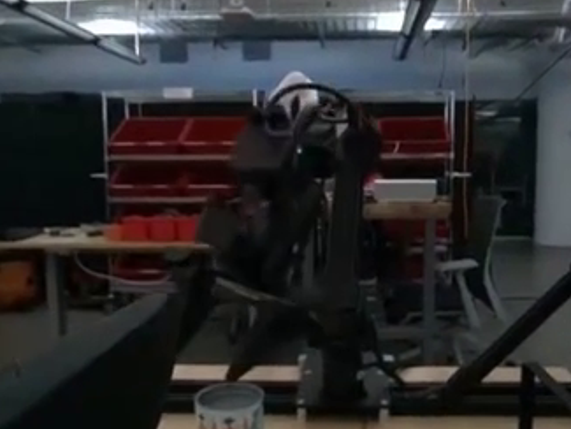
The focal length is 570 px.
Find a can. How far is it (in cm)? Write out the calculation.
Pixel: (227, 401)
Opposite edges: (199, 427), (263, 425)
Span in the image = √((263 − 199)² + (427 − 425)²) = 64 px
True span ≈ 5.8 cm
Distance from the camera = focal length × true span / span in the image = 570 × 5.8 / 64 = 51.7 cm
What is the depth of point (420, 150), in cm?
355.3
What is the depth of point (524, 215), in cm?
523.7
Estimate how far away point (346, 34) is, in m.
5.185
